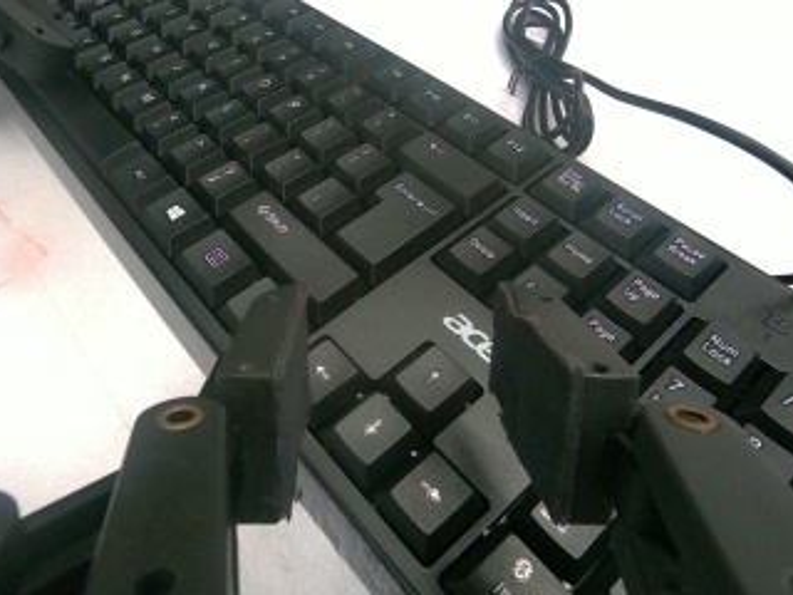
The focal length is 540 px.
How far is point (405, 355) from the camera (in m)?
0.137
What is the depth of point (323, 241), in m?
0.161
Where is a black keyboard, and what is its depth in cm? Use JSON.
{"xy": [278, 157], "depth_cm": 17.7}
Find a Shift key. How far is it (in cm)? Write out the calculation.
Position in the image: (286, 249)
Opposite edges: (270, 276), (314, 236)
Size in the image = √((314 - 270)² + (276 - 236)²) = 59 px
True size ≈ 1.7 cm
Distance from the camera = focal length · true size / size in the image = 540 · 1.7 / 59 = 15.6 cm
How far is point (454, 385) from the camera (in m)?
0.128
